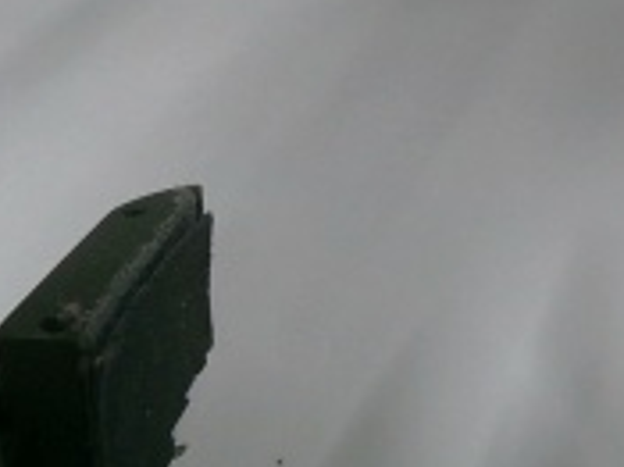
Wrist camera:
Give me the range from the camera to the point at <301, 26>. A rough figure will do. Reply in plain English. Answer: Its depth is about 20 centimetres.
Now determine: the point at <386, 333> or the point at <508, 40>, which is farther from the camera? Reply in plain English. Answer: The point at <508, 40> is further away.
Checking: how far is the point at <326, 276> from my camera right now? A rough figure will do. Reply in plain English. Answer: Close to 15 centimetres.
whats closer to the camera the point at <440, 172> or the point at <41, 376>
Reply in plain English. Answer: The closer one is the point at <41, 376>.
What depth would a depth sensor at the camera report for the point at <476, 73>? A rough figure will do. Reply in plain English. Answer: About 18 centimetres.
